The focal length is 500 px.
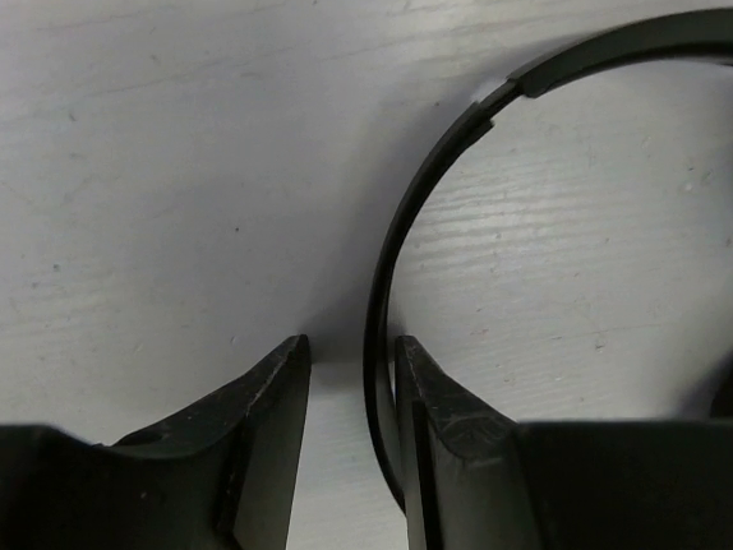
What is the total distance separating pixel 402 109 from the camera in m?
0.126

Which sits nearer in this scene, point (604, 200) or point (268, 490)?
point (268, 490)

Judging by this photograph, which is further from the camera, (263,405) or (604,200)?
(604,200)

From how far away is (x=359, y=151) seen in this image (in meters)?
0.129

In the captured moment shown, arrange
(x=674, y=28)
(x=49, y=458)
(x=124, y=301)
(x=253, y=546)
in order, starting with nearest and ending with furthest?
1. (x=49, y=458)
2. (x=253, y=546)
3. (x=674, y=28)
4. (x=124, y=301)

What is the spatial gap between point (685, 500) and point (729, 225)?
14.5 centimetres

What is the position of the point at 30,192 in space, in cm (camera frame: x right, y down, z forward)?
(-8.5, -2.1, 12.7)

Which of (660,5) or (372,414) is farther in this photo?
(372,414)

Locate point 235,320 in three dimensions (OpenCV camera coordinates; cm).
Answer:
(-3.8, 1.3, 14.5)

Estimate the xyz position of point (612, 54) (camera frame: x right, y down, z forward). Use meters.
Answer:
(0.059, -0.053, 0.120)

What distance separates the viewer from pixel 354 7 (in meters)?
0.116

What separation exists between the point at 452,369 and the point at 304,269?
0.187ft

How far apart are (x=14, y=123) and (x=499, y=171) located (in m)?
0.121

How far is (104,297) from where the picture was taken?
140 mm

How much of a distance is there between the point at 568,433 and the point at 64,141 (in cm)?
13.2

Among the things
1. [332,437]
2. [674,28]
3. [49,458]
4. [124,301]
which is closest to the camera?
[49,458]

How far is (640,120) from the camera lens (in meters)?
0.131

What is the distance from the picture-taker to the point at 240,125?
0.125 metres

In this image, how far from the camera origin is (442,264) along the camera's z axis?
0.143 meters

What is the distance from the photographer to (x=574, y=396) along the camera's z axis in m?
0.165

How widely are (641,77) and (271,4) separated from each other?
0.093 m

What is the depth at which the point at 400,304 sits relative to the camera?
0.482ft

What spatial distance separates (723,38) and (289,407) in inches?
5.32
